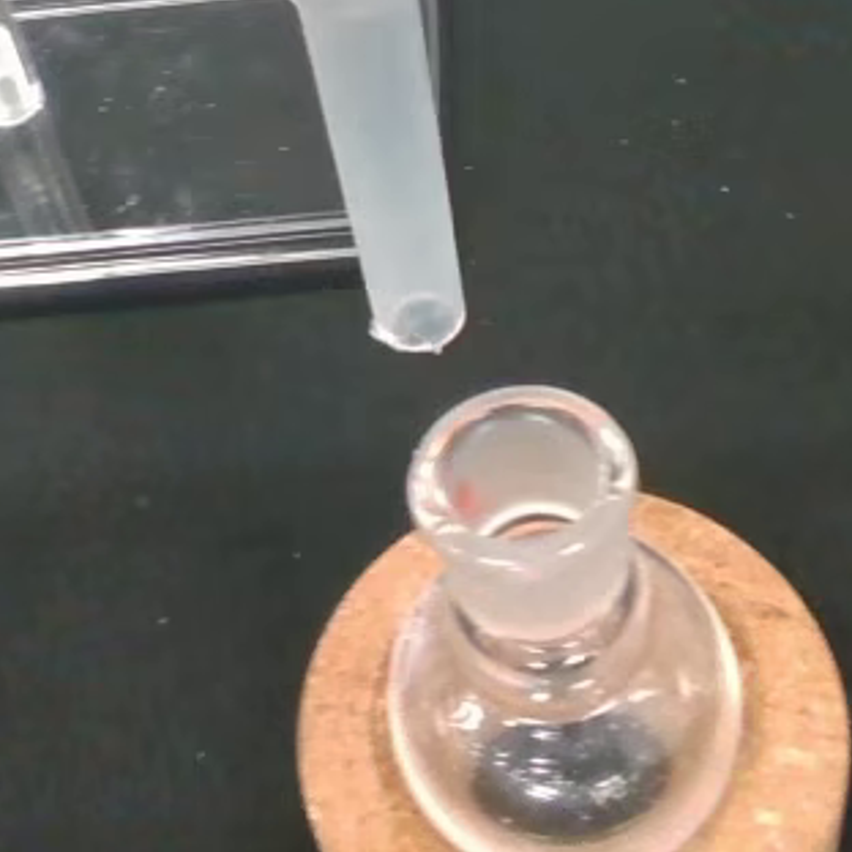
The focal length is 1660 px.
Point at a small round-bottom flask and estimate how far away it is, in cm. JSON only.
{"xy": [563, 673], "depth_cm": 21.2}
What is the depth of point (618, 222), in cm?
34.4
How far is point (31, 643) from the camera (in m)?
0.29
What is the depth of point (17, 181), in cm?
36.9
